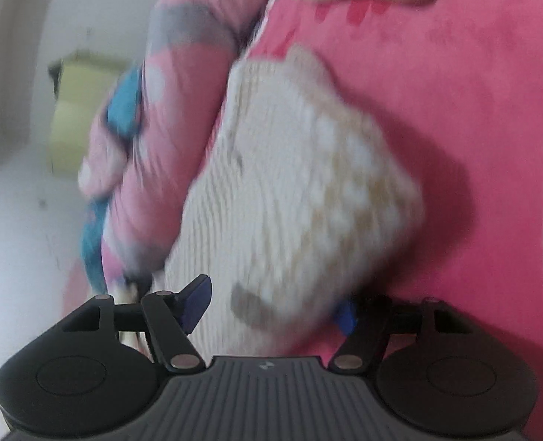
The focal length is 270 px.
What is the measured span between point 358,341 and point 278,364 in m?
0.02

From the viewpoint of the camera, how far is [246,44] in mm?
576

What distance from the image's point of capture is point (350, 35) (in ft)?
0.63

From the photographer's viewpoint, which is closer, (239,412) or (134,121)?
(239,412)

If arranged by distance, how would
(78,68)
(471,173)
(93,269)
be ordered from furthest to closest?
1. (78,68)
2. (93,269)
3. (471,173)

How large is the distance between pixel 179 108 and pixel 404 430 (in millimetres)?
683

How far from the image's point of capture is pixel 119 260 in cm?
76.6

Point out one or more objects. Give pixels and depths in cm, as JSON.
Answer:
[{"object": "pink cloth", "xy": [465, 115], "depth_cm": 9.0}]

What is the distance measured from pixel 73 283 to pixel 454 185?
6.487ft

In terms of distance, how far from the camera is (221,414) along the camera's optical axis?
42 millimetres

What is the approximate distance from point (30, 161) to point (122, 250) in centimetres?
242.7

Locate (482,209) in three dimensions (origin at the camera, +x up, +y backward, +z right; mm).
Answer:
(4, -80, 78)

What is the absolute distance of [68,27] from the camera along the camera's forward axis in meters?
1.54

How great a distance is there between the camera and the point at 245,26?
1.907 feet

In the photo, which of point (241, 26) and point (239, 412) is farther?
point (241, 26)

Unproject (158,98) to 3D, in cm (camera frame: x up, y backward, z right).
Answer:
(29.6, -58.9, -27.5)

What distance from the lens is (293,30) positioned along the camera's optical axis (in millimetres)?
327

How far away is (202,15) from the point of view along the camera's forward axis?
0.54m
